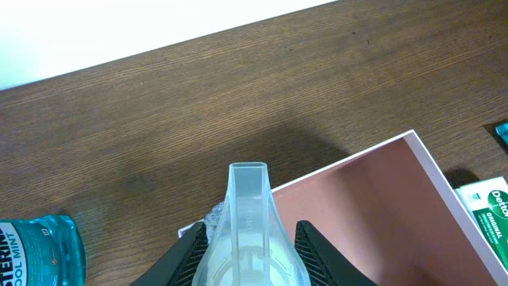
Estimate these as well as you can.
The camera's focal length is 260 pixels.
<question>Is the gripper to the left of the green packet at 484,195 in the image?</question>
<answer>Yep.</answer>
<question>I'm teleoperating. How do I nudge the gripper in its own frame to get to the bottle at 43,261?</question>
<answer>Left 0.155 metres, then down 0.088 metres, then forward 0.059 metres.</answer>
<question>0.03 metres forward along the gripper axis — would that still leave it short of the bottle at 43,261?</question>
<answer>Yep.</answer>
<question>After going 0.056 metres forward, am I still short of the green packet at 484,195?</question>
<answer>Yep.</answer>
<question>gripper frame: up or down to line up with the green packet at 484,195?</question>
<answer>Down.</answer>
